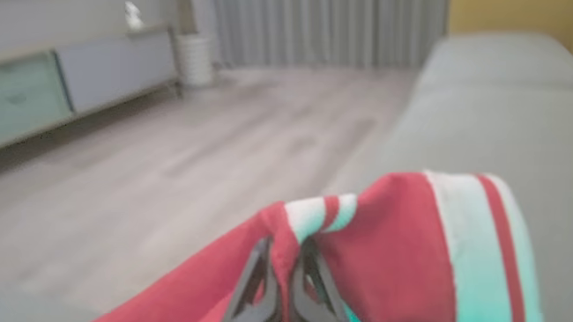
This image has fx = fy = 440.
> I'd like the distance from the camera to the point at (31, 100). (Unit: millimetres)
The point at (31, 100) sits about 2065 mm away.
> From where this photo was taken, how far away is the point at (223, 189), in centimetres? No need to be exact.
Somewhere near 164 cm.
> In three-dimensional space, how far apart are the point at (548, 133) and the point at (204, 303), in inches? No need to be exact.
Around 39 in, point to point.
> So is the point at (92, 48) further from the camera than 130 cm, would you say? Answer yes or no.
Yes.
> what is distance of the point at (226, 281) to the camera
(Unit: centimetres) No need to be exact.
Close to 11 cm.
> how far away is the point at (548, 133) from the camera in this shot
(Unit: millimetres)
Estimated at 914 mm.
